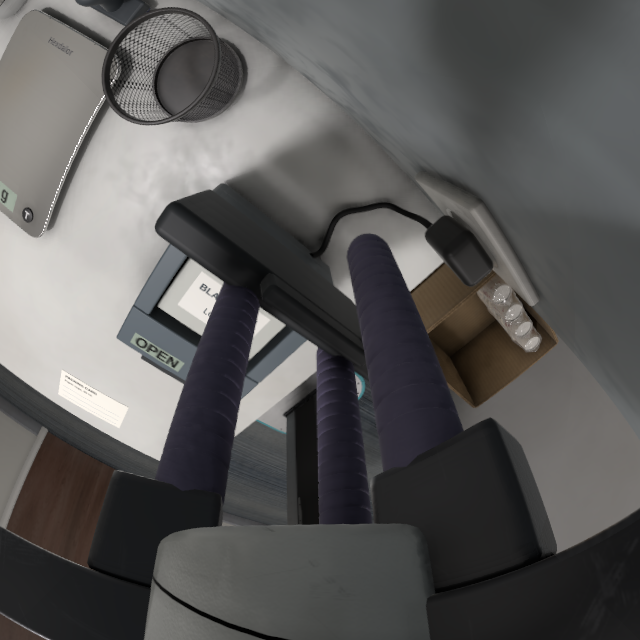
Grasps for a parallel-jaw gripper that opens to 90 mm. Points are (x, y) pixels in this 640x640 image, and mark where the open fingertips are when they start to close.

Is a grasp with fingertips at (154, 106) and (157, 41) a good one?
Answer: No

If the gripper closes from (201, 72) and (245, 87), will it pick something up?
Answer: Yes

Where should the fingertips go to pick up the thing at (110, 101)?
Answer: [[190, 40], [209, 8]]

